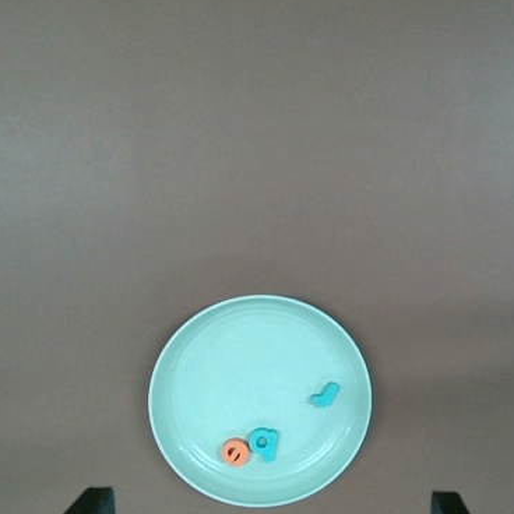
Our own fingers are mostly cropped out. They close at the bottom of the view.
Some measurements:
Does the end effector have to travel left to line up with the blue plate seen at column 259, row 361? Yes
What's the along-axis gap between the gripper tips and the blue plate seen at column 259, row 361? About 33.6 cm
